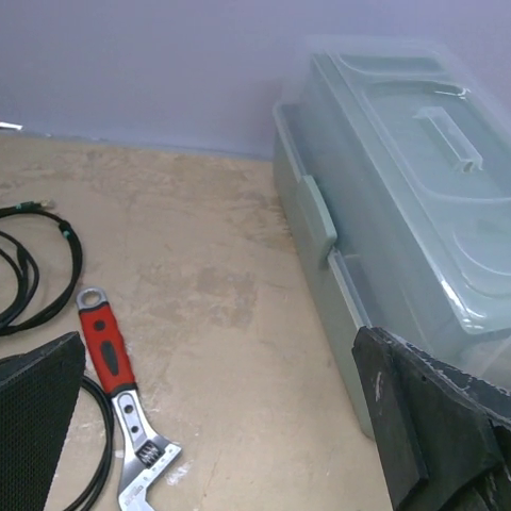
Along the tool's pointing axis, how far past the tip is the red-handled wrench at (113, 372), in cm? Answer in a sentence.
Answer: Along the tool axis, the red-handled wrench at (113, 372) sits beyond the tool tip by 13.5 cm.
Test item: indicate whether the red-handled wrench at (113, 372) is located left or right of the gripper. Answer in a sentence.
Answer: With the gripper as reference, the red-handled wrench at (113, 372) sits to the left.
